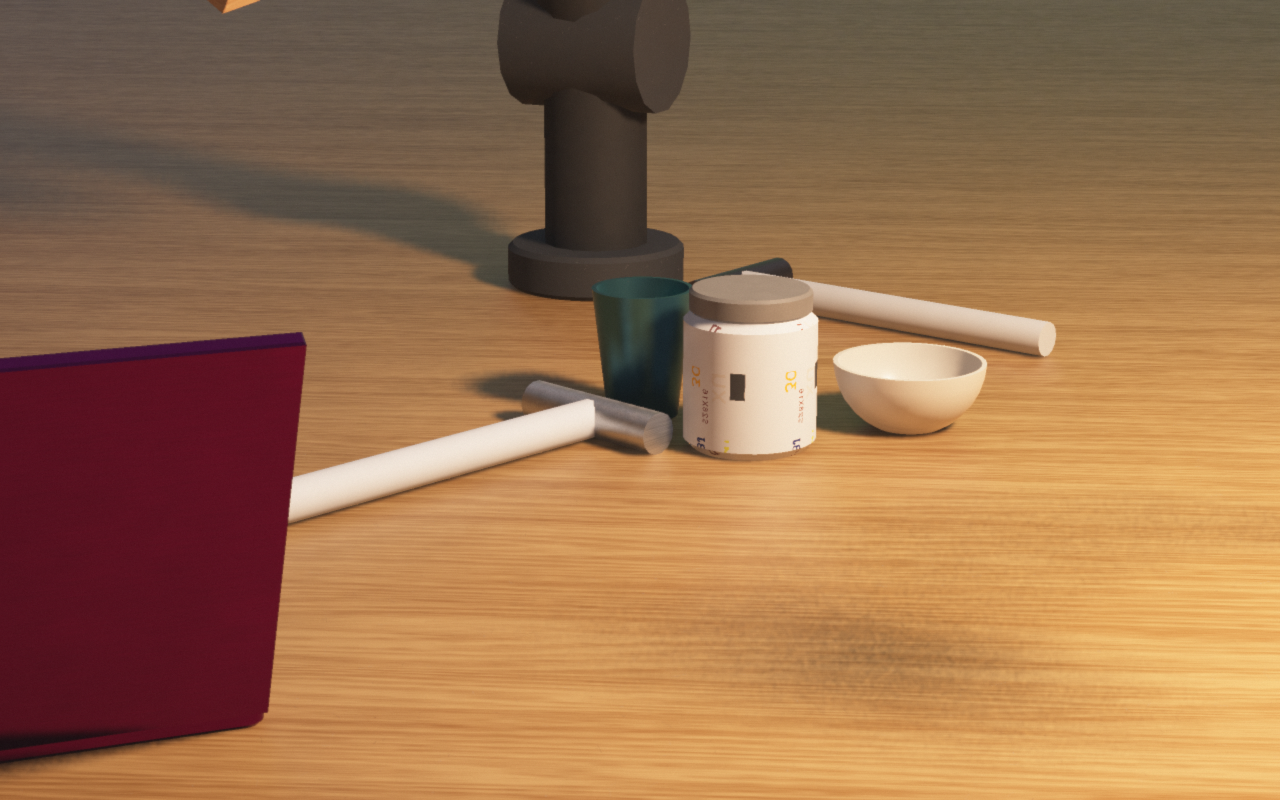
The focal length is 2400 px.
**I'd like the distance from the camera to the spot at pixel (635,441).**
1.48 metres.

**distance camera the spot at pixel (671,360)**
1.55 metres.

**Which of the hammer at (916,314) and the bowl at (909,397) is at the greater distance from the camera?**
The hammer.

